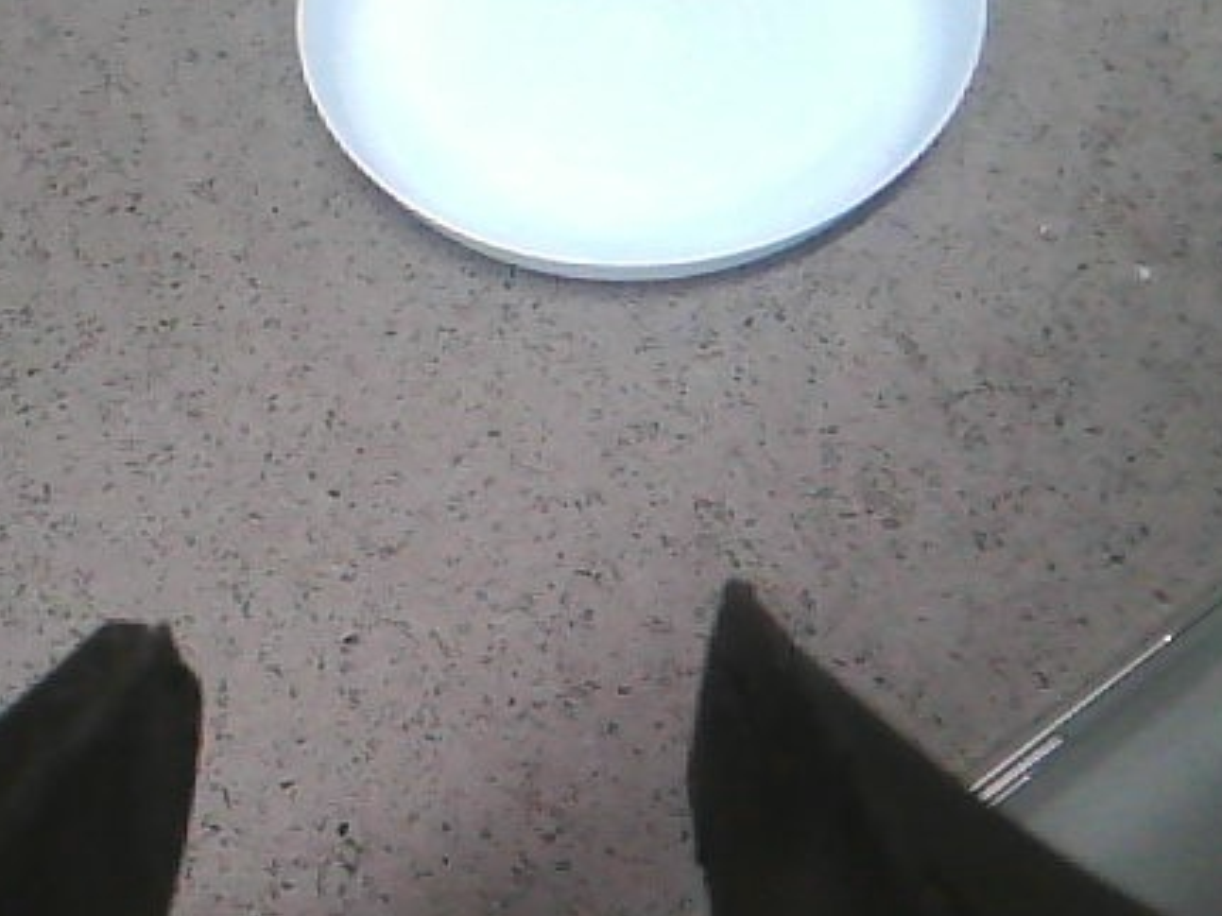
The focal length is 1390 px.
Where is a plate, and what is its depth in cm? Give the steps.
Position in the image: (628, 29)
Endpoints: (299, 34), (982, 34)
Size in the image = 982 - 299 = 683 px
Physical size ~ 18.1 cm
Distance from the camera = focal length * physical size / size in the image = 1390 * 18.1 / 683 = 36.8 cm
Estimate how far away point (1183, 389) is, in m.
0.32
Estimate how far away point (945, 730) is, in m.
0.29
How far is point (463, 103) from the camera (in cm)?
38.2
